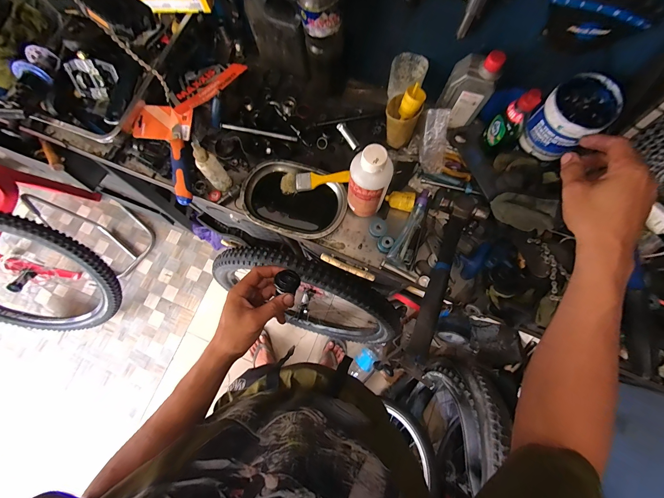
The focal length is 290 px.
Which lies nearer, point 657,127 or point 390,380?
point 657,127

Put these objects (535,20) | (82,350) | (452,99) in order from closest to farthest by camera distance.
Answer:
(535,20), (452,99), (82,350)

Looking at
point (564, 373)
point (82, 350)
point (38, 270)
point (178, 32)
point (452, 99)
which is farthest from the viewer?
point (82, 350)

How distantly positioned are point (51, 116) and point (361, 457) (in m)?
0.88

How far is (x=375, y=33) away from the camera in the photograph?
58.5 cm

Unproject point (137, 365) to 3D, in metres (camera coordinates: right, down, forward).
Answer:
(-0.944, 0.567, 1.403)

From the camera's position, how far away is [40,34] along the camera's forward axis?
679 mm

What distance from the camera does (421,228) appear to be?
1.951 ft

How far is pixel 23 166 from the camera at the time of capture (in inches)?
68.28

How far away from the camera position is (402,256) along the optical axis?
1.855 ft

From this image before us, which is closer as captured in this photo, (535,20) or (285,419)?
(285,419)

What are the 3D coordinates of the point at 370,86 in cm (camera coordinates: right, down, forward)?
(9.2, -38.6, 69.0)

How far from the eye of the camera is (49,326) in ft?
4.58

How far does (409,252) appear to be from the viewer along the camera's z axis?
0.58 meters

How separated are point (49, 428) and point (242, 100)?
1.82 meters

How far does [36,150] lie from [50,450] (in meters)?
1.41

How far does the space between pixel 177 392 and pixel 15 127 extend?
2.550ft

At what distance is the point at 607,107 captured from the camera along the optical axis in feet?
1.58

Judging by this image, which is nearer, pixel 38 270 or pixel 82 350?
pixel 38 270

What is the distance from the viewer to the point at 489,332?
1.06 metres

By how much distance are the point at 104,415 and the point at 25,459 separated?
1.421 feet

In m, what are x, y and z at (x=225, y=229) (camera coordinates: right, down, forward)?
(-0.350, -0.065, 0.949)

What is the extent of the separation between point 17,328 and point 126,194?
0.92 m
